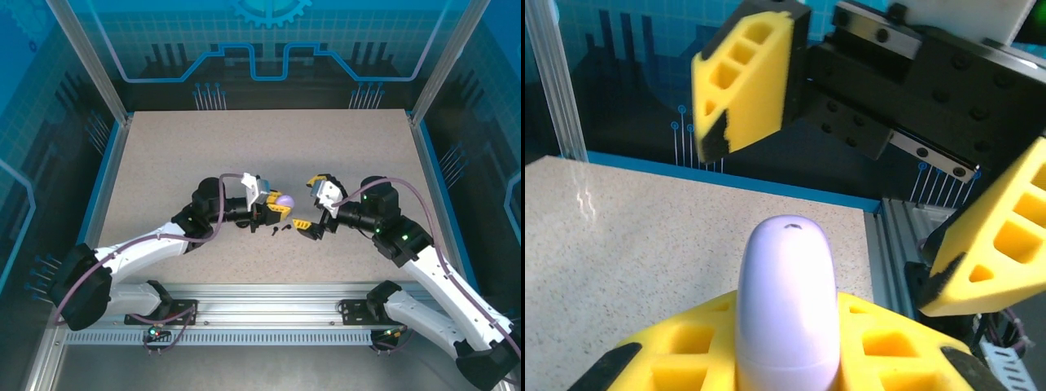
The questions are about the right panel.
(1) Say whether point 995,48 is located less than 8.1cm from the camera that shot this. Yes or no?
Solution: No.
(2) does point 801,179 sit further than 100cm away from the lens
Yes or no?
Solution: No.
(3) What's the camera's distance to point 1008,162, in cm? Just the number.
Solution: 11.5
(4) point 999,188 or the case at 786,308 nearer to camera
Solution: case at 786,308
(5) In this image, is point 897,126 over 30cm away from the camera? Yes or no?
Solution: No.
